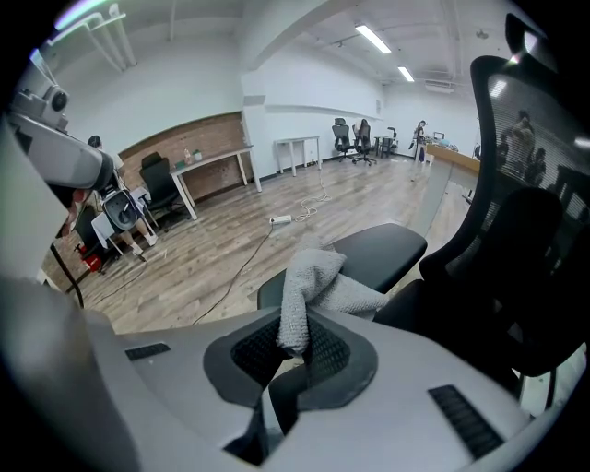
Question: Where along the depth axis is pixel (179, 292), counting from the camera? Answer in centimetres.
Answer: approx. 85.3 cm

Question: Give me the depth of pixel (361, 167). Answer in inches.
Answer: approx. 117.2 in

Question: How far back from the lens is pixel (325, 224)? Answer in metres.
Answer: approx. 1.304 m

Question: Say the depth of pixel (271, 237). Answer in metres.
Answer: approx. 1.250 m

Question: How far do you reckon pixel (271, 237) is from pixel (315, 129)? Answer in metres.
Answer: approx. 3.274 m

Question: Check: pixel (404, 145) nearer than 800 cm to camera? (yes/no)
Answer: yes

